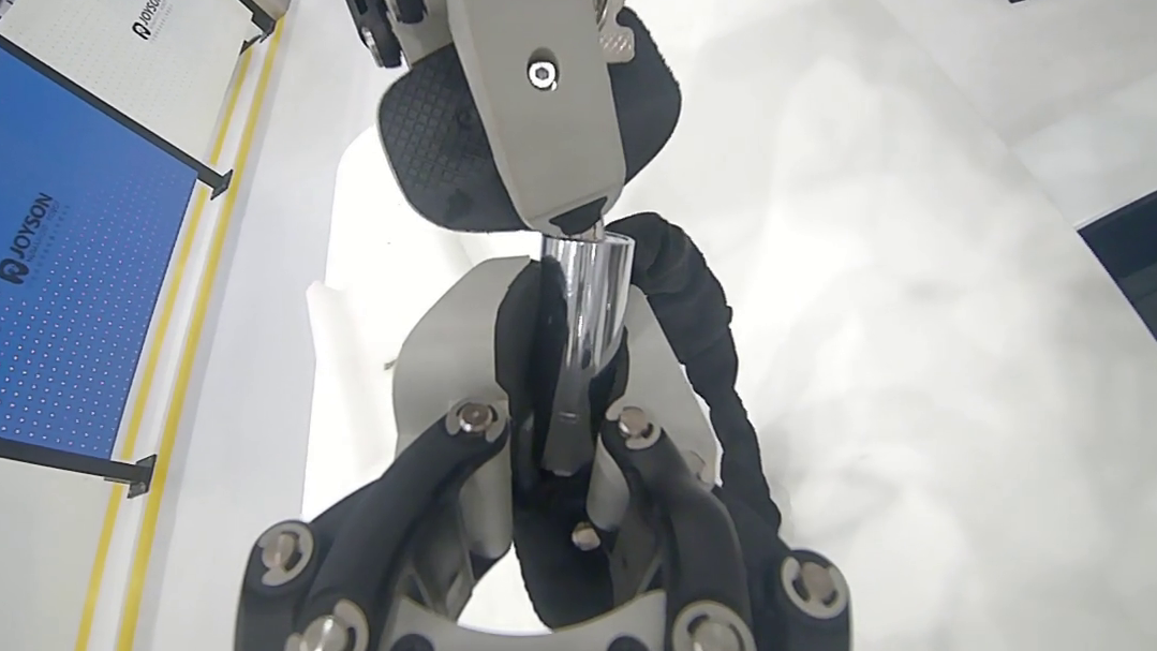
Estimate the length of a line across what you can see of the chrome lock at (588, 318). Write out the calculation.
Actual size ≈ 4.7 cm
Opposite edges: (588, 231), (589, 462)
Size in pixels = √((589 − 588)² + (462 − 231)²) = 231 px
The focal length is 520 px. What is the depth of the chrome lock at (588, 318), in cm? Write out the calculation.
Depth = focal length × actual size ÷ size in pixels = 520 × 4.7 ÷ 231 = 10.6 cm
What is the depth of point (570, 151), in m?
0.087
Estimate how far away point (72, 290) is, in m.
1.876
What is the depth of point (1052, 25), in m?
0.883
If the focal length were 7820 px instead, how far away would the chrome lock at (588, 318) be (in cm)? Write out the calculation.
Depth = focal length × actual size ÷ size in pixels = 7820 × 4.7 ÷ 231 = 159.1 cm
